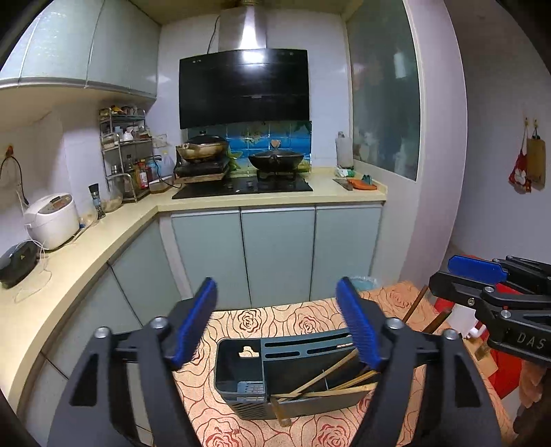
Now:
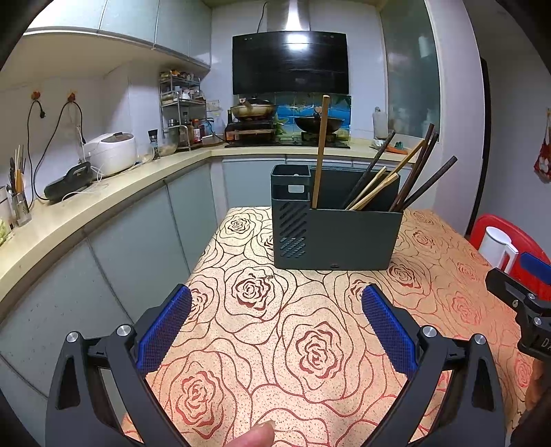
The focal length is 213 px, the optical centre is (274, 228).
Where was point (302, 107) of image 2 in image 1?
[257, 138]
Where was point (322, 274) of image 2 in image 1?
[287, 424]
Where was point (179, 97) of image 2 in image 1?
[119, 139]
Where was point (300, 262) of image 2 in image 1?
[265, 418]
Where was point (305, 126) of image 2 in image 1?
[261, 164]
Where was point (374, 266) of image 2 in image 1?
[343, 407]
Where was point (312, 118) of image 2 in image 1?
[268, 158]
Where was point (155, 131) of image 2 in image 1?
[96, 186]
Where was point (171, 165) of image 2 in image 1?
[114, 241]
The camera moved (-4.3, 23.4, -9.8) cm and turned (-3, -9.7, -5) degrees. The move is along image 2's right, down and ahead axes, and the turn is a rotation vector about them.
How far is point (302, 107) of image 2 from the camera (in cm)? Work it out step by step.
In image 1: (257, 138)
Lens distortion: too large to triangulate
Estimated depth ~ 142.7 cm
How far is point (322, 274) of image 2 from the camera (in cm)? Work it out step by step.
In image 1: (287, 424)
Lens distortion: too large to triangulate
Estimated depth ~ 34.4 cm
